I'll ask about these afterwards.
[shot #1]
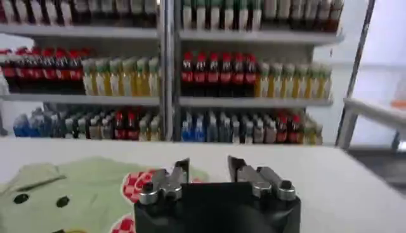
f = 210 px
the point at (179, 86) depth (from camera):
46.2 in
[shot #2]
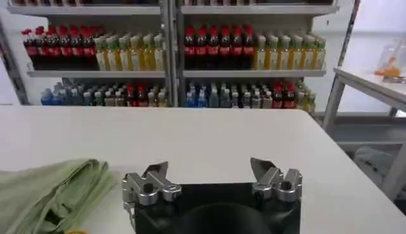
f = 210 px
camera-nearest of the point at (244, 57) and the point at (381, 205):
The point at (381, 205)
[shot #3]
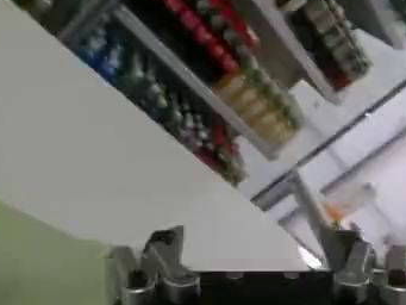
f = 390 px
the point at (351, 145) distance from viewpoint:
105.3 in
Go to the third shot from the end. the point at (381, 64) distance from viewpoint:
71.0 in
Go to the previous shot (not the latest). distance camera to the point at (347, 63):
75.8 in
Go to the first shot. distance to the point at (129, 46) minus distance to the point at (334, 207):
41.9 in
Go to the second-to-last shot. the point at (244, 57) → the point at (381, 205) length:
43.9 in
